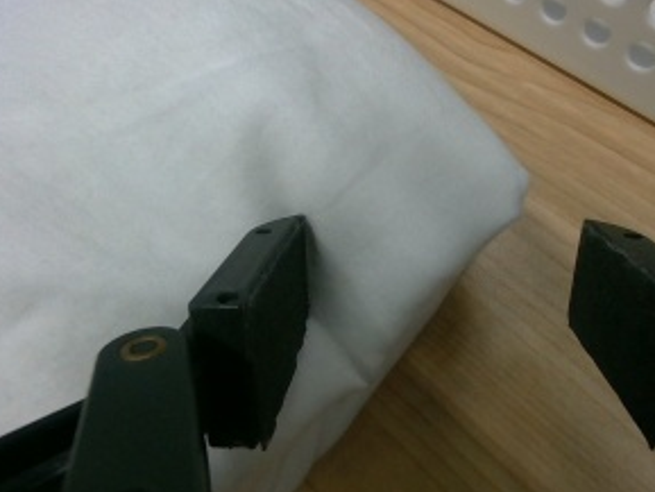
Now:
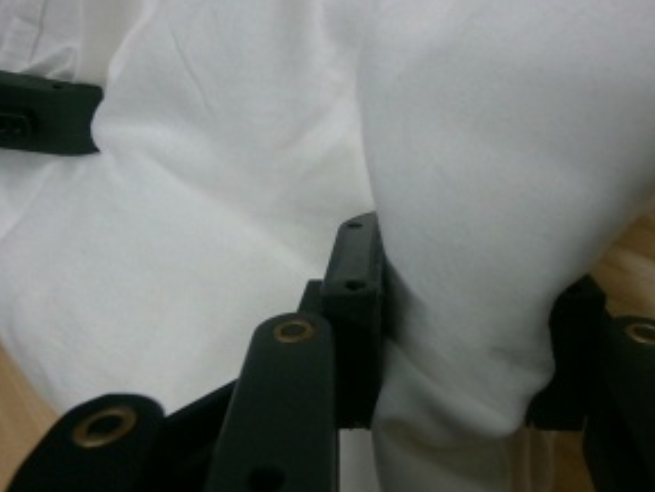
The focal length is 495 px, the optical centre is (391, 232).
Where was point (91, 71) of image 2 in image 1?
out of view
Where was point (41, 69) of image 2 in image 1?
out of view
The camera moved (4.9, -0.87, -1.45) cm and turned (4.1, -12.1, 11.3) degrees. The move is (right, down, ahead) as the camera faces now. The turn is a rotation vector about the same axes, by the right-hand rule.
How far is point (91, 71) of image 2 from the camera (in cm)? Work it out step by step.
Same point in image 1: out of view, so can't triangulate
Depth: about 17.1 cm
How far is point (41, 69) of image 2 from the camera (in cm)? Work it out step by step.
Same point in image 1: out of view, so can't triangulate
Depth: about 16.9 cm
